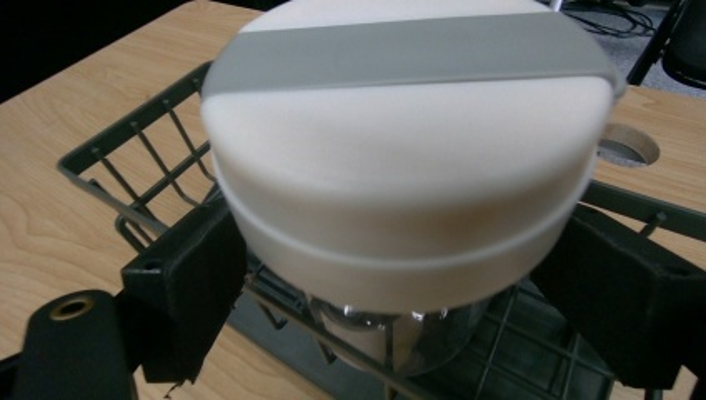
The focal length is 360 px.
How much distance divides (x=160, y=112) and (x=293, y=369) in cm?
14.6

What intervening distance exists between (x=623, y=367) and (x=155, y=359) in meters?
0.09

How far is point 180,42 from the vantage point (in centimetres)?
43.2

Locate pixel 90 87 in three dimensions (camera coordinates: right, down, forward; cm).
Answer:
(-27.9, -11.9, 38.3)

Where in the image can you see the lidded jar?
(408,167)

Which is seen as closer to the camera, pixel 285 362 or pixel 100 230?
pixel 285 362

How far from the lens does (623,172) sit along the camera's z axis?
25.5cm

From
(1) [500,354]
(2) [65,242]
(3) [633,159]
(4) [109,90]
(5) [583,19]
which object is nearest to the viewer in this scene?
(1) [500,354]

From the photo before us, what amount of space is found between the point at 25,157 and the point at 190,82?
0.24 m

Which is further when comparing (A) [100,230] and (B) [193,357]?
(A) [100,230]

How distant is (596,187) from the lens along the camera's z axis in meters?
0.12

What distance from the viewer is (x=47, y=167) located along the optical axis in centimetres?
30.4

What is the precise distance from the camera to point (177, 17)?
480mm

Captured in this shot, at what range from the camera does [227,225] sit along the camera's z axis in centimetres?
7.9

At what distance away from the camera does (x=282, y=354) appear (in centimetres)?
18.6

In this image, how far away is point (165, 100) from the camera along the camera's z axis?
0.579 ft

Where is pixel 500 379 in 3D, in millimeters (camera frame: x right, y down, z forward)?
(71, 86, 173)

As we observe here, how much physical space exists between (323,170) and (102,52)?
519 millimetres
